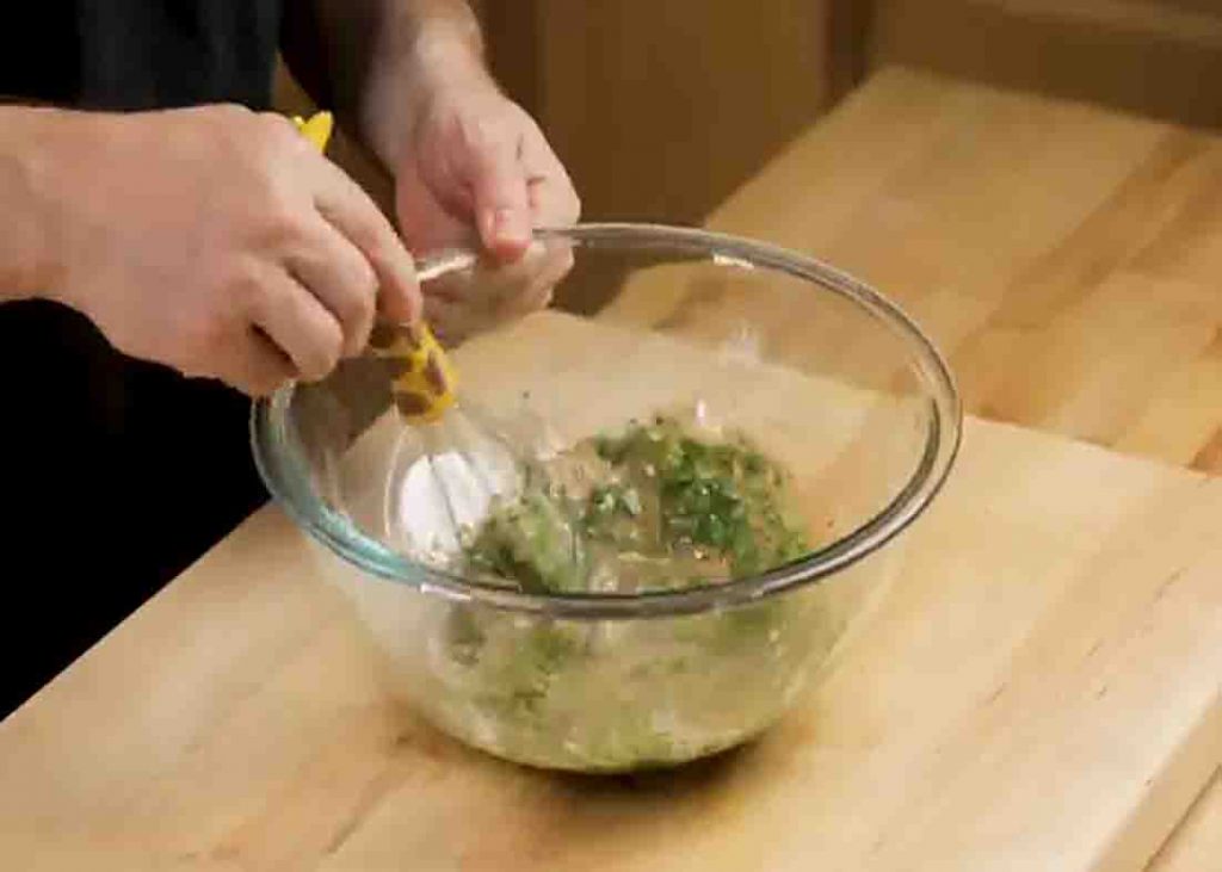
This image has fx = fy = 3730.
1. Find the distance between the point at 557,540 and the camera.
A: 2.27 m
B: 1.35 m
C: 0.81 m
B
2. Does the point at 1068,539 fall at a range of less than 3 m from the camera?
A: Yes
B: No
A
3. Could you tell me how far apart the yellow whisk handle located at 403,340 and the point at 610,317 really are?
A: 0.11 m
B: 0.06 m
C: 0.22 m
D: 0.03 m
C
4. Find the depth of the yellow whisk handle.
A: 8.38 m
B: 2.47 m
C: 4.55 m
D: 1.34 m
D
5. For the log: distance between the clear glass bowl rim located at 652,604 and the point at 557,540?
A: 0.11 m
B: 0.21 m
A
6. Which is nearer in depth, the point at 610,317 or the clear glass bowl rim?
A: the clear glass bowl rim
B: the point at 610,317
A
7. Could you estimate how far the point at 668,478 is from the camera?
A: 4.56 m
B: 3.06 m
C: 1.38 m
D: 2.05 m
C
